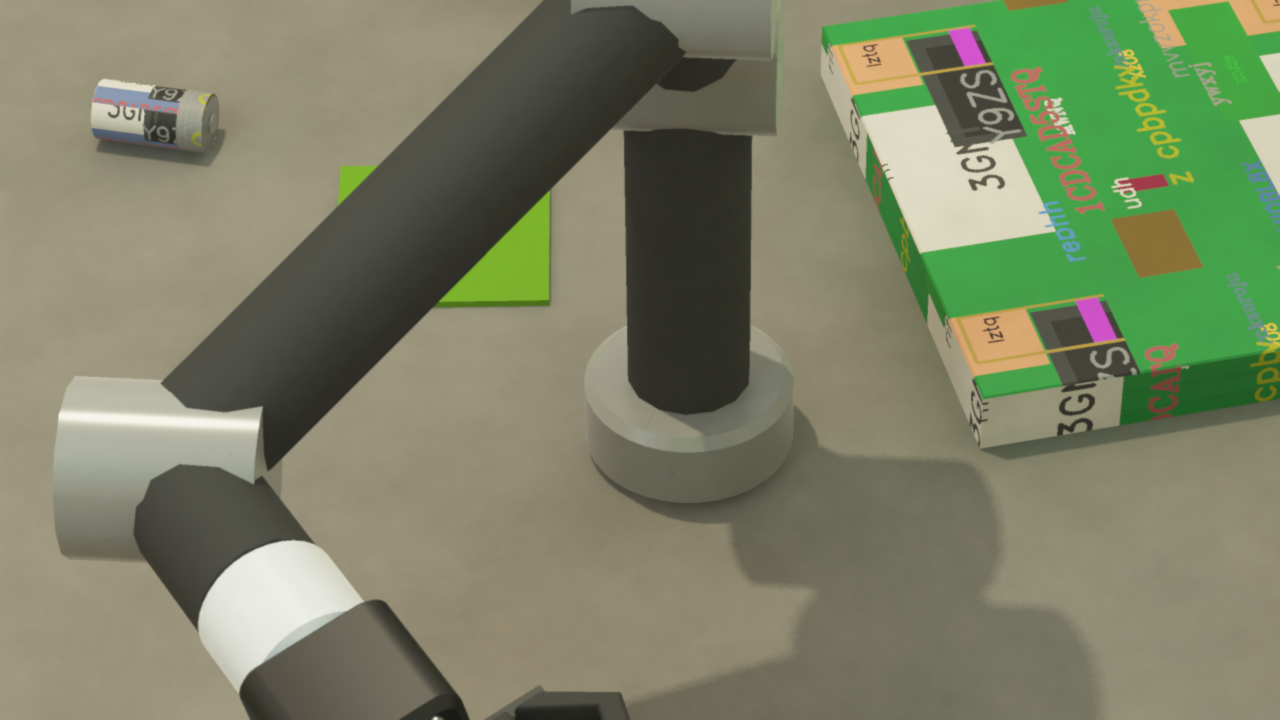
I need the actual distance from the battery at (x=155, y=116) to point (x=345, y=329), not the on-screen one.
Looks like 0.39 meters.

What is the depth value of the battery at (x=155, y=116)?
Roughly 1.76 meters from the viewpoint.

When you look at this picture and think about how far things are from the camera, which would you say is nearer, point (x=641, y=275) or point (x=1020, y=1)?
Looks like point (x=641, y=275).

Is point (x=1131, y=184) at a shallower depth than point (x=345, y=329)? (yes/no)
No.

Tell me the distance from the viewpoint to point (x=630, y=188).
The depth is 1.54 meters.

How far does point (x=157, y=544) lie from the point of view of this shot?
Around 1.37 meters.

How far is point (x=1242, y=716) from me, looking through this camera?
Around 1.52 meters.

